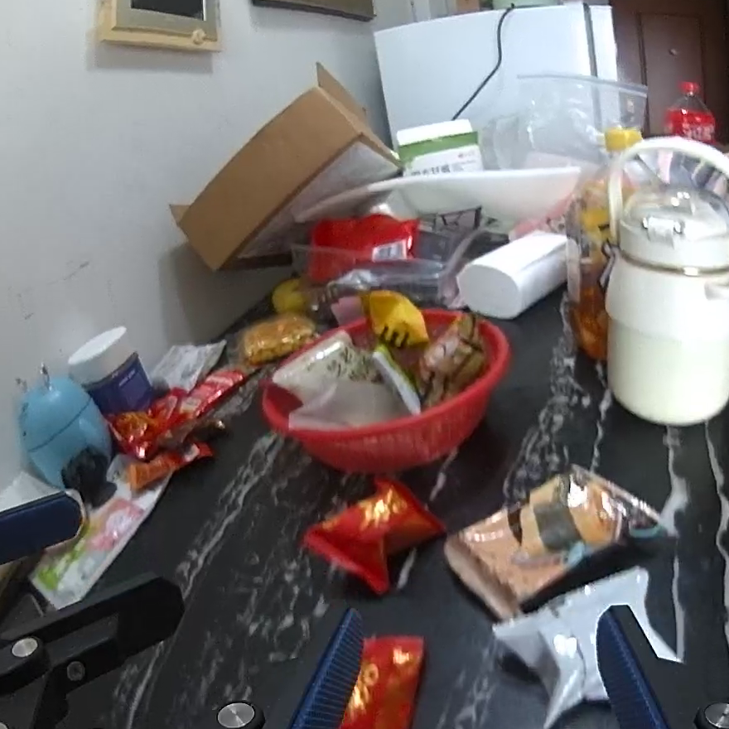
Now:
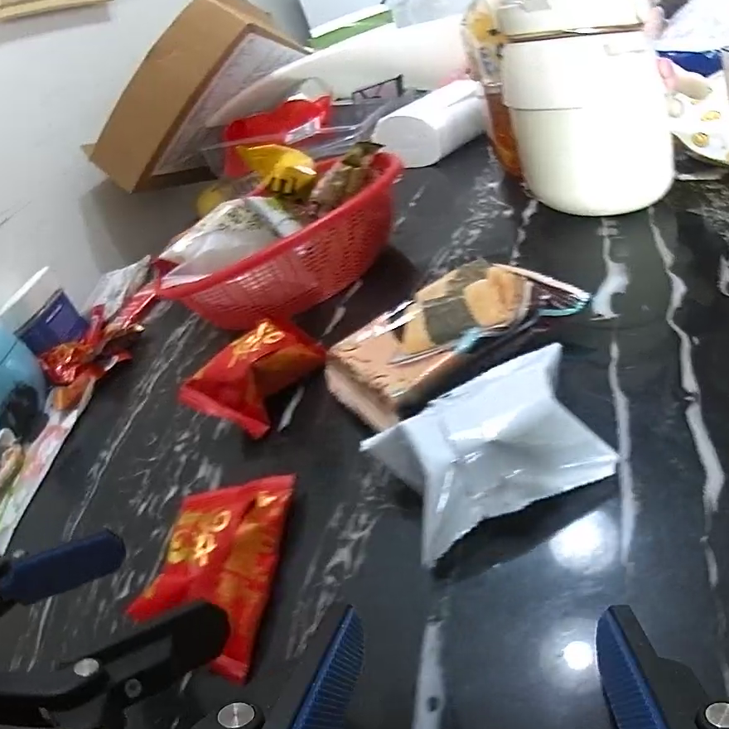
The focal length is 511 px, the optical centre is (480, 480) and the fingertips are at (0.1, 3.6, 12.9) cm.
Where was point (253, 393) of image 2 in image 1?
[380, 556]
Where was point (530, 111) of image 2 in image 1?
[632, 330]
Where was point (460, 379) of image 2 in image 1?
[567, 586]
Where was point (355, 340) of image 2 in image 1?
[483, 534]
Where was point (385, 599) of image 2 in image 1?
out of view
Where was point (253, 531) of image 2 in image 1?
[398, 685]
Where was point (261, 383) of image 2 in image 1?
[387, 548]
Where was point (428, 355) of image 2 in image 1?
[544, 562]
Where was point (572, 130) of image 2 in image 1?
[664, 356]
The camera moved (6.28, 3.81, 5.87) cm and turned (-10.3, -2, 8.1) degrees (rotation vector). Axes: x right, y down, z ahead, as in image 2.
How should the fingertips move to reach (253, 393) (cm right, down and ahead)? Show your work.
Match in image 1: (380, 556)
Lens distortion: too large to triangulate
Depth by eye ~ 21.5 cm
Right of the camera ~ -10.4 cm
Down from the camera ~ -4.0 cm
From the fingertips = (right, down, depth) - fingertips = (-10.4, -4.0, 21.5) - (0.1, 3.6, 12.9) = (-10.5, -7.6, 8.6) cm
Would the fingertips close on that exact spot? no
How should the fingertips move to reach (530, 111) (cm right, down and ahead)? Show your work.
Match in image 1: (632, 330)
Lens distortion: large, but it has little effect on this depth
Corrected for the turn = (632, 330) rotated by (10.3, 2, -8.1) degrees = (633, 198)
Parallax in x = 633 - 530 = 103 px
Pixels from centre = 633 - 480 = 153 px
Depth = (focal length * move right - pixels from centre * move ahead) / parallax = (511 * 6.28 - 153 * 5.87) / 103 = (3209.08 - 898.11) / 103 = 2310.97 / 103 = 22.4 cm
Right of the camera ~ 2.7 cm
Down from the camera ~ -20.1 cm
From the fingertips = (right, down, depth) - fingertips = (2.7, -20.1, 22.4) - (0.1, 3.6, 12.9) = (2.6, -23.7, 9.5) cm
Would the fingertips close on that exact spot? no
